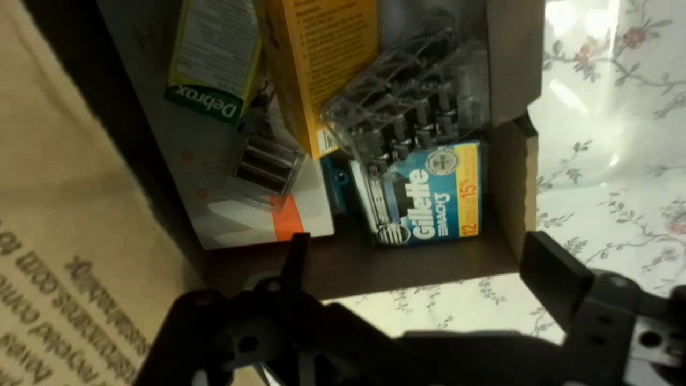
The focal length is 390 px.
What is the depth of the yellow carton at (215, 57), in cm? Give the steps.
Physical span ~ 4.7 cm
Opposite edges: (174, 49), (258, 66)
Span in the image = sqrt((258 - 174)**2 + (66 - 49)**2) = 86 px
Distance from the camera = focal length * physical span / span in the image = 390 * 4.7 / 86 = 21.3 cm
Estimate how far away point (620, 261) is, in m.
0.370
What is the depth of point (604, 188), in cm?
33.0
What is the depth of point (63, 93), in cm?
8.8
